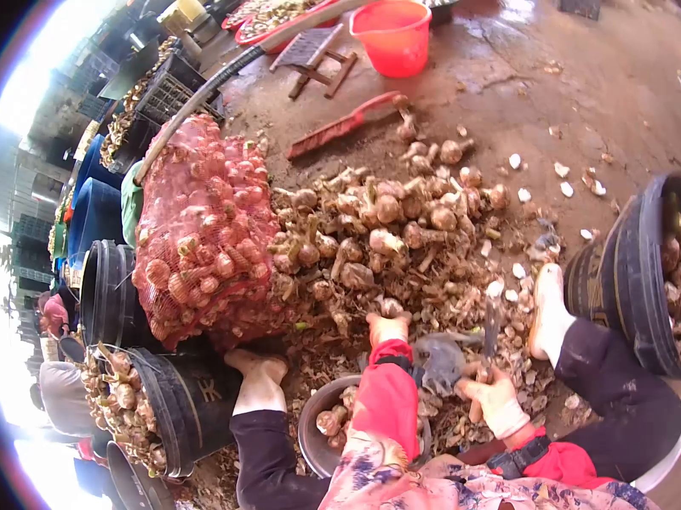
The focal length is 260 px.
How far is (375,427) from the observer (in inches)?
12.52

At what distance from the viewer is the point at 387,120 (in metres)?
0.783

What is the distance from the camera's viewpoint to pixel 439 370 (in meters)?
0.524

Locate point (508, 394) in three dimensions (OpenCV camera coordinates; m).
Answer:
(0.245, 0.211, 0.296)

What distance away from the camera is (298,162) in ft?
2.869

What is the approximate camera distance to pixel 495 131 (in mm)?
649

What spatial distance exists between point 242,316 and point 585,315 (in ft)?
2.698

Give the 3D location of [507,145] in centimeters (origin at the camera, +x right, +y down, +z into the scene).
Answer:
(49.0, -34.1, 62.7)

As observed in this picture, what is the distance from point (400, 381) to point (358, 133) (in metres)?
0.745

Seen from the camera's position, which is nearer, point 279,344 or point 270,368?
point 270,368

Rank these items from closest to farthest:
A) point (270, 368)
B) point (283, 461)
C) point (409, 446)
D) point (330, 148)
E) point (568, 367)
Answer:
1. point (409, 446)
2. point (568, 367)
3. point (283, 461)
4. point (270, 368)
5. point (330, 148)

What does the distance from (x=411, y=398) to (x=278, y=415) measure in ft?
1.253

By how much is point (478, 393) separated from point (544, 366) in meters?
0.364

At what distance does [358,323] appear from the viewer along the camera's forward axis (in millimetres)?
673

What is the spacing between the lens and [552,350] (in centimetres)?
38.8

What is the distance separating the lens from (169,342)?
580mm

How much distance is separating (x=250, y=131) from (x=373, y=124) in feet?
2.013

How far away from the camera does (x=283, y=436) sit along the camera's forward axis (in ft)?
1.632

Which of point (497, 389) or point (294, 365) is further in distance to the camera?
point (294, 365)

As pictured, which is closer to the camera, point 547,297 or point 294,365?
point 547,297

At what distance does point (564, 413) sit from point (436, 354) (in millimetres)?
439

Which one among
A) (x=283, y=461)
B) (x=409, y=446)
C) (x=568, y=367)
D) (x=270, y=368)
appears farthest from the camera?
(x=270, y=368)

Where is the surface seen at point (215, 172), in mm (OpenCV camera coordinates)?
(-341, -219, 626)
